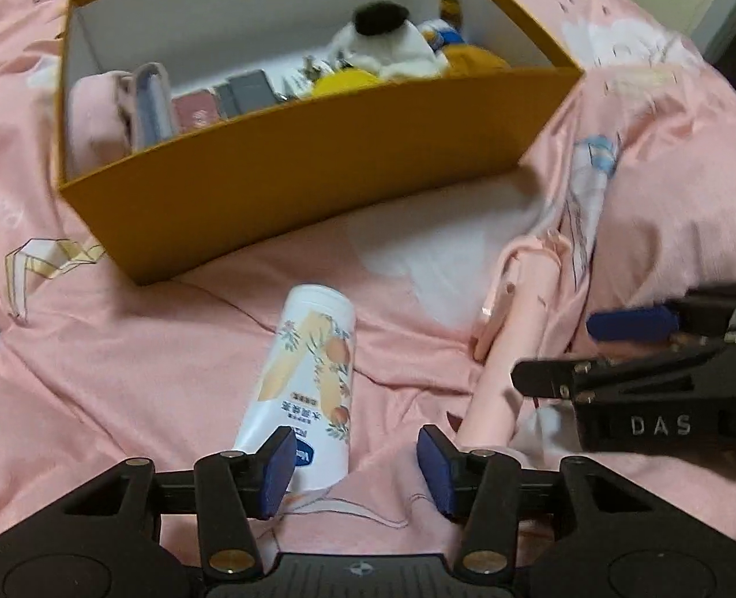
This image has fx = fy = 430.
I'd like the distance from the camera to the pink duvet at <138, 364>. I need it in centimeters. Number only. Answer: 20.5
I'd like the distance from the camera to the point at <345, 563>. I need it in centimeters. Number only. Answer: 5.7
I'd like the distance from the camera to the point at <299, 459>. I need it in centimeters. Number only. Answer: 18.8
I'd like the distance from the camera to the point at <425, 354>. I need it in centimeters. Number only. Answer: 26.2
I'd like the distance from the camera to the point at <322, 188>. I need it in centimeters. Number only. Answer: 24.7
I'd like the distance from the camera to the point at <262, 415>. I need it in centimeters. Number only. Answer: 19.2
